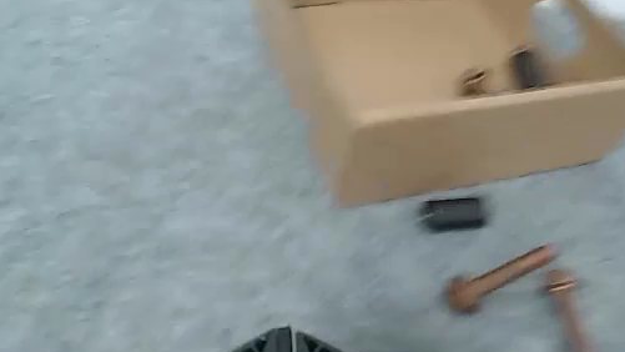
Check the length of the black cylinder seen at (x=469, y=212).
3.5cm.
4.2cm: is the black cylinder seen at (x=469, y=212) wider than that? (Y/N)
N.
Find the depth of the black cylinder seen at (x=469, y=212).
Approximately 30.7cm.
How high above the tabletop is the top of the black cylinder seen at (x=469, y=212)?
Its top is 1.5cm up.
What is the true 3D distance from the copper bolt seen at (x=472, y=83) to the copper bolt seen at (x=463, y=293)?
About 16.5cm apart.
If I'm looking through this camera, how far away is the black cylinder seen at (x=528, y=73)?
Around 38.3cm.
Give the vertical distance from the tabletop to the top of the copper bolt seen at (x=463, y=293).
It reaches 1.6cm.
